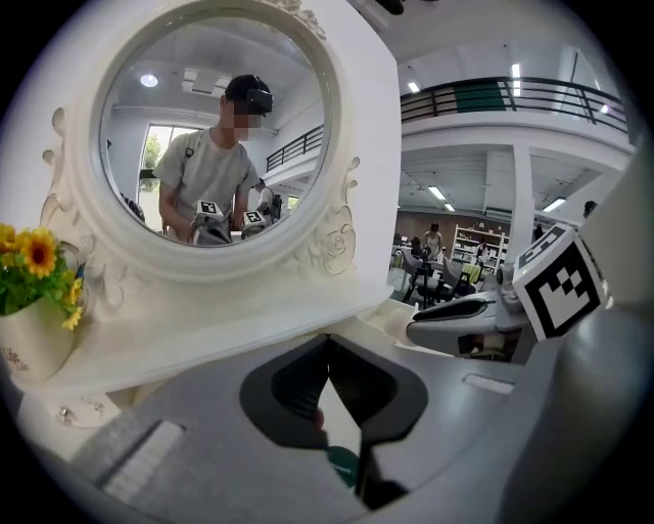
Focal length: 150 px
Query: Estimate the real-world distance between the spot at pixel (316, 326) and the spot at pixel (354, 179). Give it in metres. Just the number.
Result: 0.335
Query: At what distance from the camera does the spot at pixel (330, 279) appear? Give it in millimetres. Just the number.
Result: 374
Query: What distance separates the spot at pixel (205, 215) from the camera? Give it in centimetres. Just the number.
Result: 20.0
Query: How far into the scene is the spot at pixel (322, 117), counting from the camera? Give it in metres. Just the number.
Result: 0.284
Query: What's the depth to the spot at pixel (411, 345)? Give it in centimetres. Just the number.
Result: 15.0
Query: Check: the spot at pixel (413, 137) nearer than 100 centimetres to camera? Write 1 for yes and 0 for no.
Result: 0
